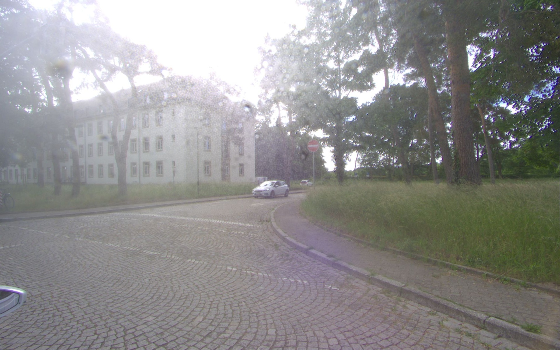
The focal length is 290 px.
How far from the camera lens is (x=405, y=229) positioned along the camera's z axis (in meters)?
6.24

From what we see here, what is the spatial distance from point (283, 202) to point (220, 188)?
8.13 metres

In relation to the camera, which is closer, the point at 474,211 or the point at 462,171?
the point at 474,211

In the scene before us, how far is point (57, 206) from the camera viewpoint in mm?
14950

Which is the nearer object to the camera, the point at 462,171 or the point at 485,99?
the point at 485,99

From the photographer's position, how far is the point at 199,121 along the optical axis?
41.0 meters

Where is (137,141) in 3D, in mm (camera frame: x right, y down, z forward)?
(-21882, -5760, 43808)

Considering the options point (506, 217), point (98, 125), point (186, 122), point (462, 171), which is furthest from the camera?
point (98, 125)

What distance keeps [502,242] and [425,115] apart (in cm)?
4292

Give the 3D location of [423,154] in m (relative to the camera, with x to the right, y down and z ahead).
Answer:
(20.53, -3.59, 41.09)

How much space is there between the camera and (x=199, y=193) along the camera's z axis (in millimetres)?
23395

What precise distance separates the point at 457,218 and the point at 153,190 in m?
19.5

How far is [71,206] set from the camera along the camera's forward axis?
1516 cm

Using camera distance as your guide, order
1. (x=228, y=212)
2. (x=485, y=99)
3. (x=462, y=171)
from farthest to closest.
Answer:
1. (x=228, y=212)
2. (x=462, y=171)
3. (x=485, y=99)

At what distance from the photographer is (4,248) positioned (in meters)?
6.48

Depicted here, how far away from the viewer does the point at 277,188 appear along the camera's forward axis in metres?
25.0

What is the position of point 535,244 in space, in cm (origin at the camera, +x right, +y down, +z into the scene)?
(389, 94, 437)

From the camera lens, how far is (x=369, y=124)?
16.9m

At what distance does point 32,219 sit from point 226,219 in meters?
8.13

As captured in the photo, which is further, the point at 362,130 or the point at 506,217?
the point at 362,130

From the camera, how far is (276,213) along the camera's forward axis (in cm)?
1299

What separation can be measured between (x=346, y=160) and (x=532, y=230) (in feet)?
49.8

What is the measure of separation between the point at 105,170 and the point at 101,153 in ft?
11.0
